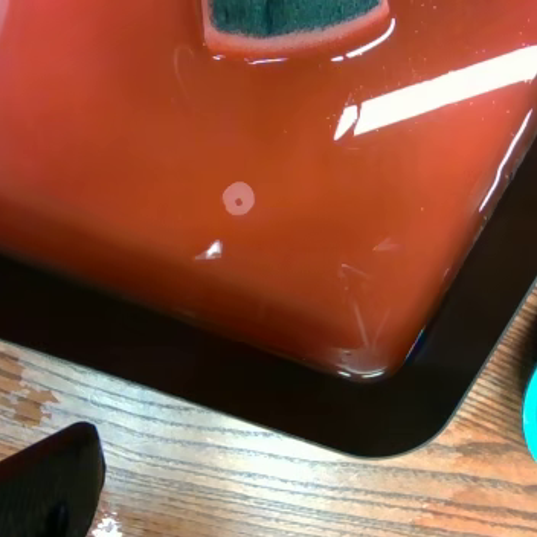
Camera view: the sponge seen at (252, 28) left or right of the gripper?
left

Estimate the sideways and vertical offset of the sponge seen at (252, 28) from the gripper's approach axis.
2.7 cm left, 7.4 cm up

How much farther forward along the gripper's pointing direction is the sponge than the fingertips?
approximately 9.5 cm

